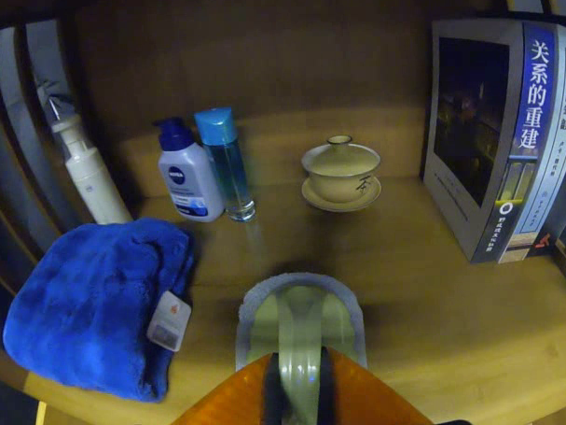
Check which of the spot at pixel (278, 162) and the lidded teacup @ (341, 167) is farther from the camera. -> The spot at pixel (278, 162), it's more distant.
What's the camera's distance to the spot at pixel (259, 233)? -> About 33.2 centimeters.
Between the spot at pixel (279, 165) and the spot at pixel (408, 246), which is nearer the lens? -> The spot at pixel (408, 246) is nearer the lens.
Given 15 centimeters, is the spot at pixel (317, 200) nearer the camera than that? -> No.
